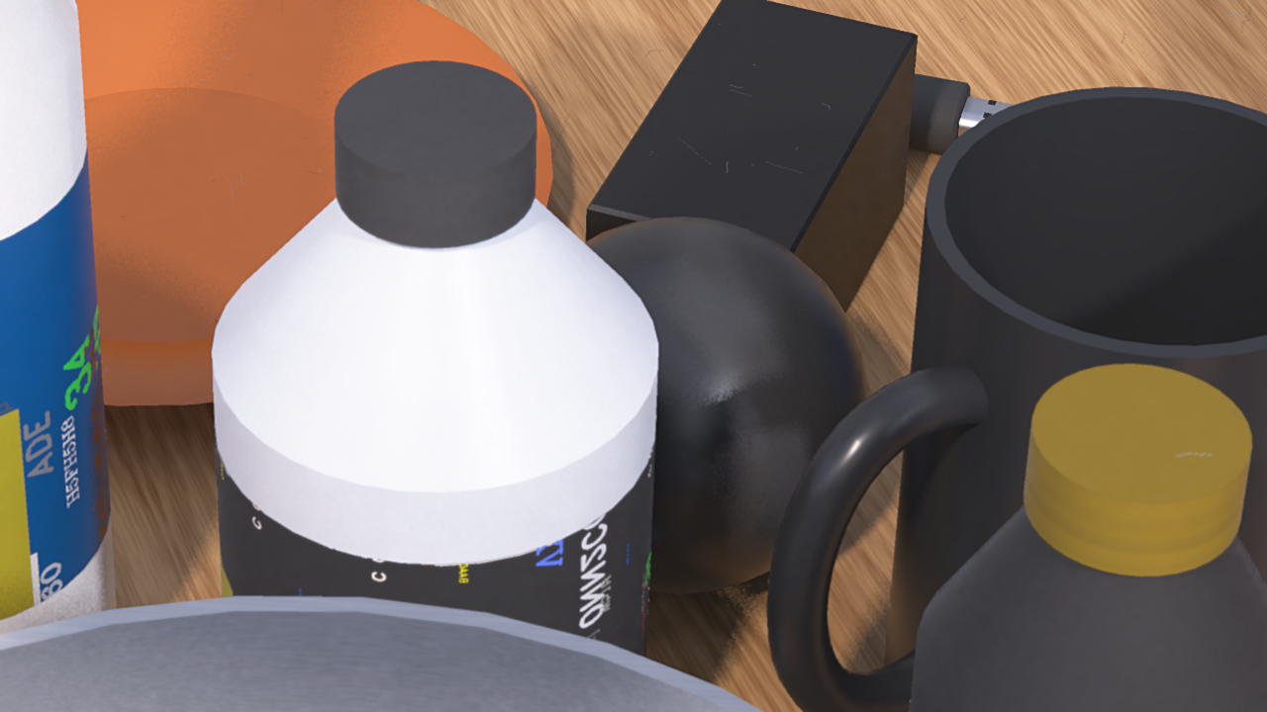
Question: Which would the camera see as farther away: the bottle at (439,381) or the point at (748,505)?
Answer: point at (748,505)

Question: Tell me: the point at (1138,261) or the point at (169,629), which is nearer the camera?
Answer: point at (169,629)

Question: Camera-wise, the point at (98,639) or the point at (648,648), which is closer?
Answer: point at (98,639)

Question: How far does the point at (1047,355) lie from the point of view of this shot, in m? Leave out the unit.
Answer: 0.64

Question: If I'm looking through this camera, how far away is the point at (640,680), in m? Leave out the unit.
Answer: 0.56

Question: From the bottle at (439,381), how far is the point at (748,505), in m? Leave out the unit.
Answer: 0.11

